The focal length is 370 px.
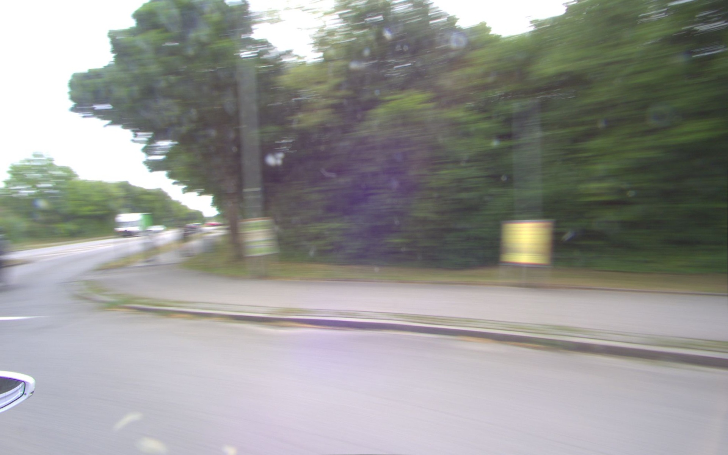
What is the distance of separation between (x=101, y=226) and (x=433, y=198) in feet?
218

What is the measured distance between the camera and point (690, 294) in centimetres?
601

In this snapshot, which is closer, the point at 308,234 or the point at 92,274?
the point at 308,234

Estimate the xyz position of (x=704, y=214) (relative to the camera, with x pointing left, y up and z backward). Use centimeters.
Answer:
(-667, 38, -731)

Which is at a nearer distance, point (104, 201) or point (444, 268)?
point (444, 268)

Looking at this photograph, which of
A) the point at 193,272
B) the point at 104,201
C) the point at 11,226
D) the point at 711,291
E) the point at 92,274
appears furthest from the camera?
the point at 104,201

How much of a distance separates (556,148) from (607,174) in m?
1.55

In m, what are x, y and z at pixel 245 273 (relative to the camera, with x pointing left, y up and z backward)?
(3.31, -1.05, -10.32)

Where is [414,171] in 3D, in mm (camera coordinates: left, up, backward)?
(-1236, 1507, -9232)

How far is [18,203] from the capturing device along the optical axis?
4512 cm

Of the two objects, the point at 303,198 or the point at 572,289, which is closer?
the point at 572,289

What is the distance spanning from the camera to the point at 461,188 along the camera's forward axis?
8.91 meters

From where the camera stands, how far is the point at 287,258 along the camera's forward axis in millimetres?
12293

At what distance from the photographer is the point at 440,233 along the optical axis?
9013 millimetres

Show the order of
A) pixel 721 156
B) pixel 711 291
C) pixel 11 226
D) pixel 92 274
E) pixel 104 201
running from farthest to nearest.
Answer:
pixel 104 201 > pixel 11 226 > pixel 92 274 > pixel 721 156 > pixel 711 291

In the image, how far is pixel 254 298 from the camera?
7.29 metres

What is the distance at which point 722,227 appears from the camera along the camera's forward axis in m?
7.50

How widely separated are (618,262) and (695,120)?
9.39 ft

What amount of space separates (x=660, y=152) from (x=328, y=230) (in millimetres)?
8540

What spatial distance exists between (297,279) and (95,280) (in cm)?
652

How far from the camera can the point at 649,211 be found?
736 cm

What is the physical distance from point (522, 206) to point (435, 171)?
2179 millimetres

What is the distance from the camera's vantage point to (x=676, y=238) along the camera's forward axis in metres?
7.55
